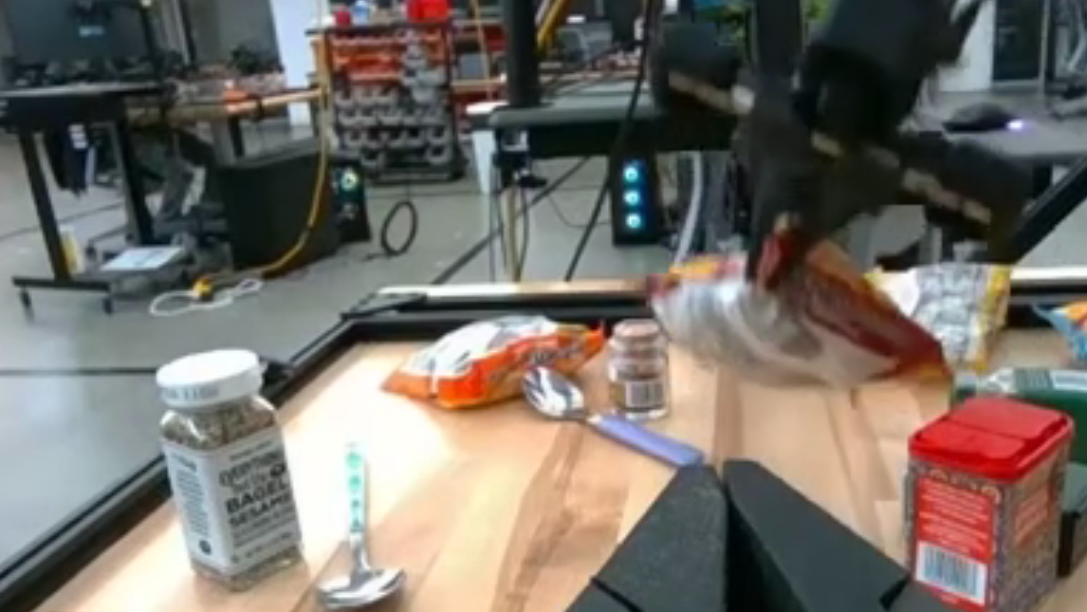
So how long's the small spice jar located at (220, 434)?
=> A ruler laid along the small spice jar located at (220, 434) would read about 11.4 centimetres.
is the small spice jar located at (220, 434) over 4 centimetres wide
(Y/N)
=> Y
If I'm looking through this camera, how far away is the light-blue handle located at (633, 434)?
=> The light-blue handle located at (633, 434) lies at roughly 57.8 centimetres from the camera.
